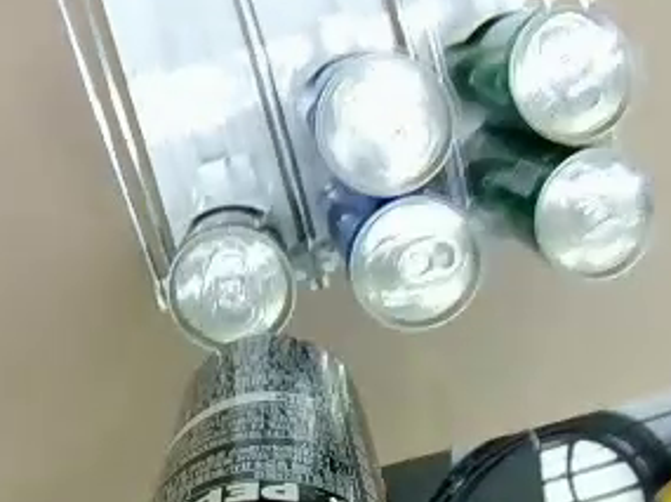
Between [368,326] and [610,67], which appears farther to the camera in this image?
[368,326]

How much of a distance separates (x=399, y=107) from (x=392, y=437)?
246mm

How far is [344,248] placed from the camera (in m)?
0.335

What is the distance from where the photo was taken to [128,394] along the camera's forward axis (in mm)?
476

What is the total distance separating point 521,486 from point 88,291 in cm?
38.9

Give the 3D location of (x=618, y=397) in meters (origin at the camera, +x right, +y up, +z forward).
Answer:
(0.177, -0.085, 0.506)

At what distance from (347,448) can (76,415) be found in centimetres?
35.7

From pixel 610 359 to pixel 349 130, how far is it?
0.886 ft

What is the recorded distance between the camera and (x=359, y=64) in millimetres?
310

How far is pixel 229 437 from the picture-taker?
154 mm

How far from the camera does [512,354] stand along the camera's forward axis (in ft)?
1.616

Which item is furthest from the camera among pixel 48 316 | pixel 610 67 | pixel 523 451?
pixel 523 451

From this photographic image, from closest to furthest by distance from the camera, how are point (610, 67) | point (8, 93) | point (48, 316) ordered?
point (610, 67), point (8, 93), point (48, 316)

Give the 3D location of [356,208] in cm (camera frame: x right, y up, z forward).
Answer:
(0.9, 1.7, 34.4)

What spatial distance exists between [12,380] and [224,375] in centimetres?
32.3

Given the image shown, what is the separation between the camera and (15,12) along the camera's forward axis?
16.59 inches

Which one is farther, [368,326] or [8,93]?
[368,326]

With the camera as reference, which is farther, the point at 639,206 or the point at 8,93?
the point at 8,93

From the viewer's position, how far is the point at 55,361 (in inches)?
18.40

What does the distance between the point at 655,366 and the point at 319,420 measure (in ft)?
1.302

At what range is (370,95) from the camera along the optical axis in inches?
12.24

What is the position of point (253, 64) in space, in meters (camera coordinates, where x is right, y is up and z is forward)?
(-0.040, 0.097, 0.435)

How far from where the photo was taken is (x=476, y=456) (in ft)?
2.146
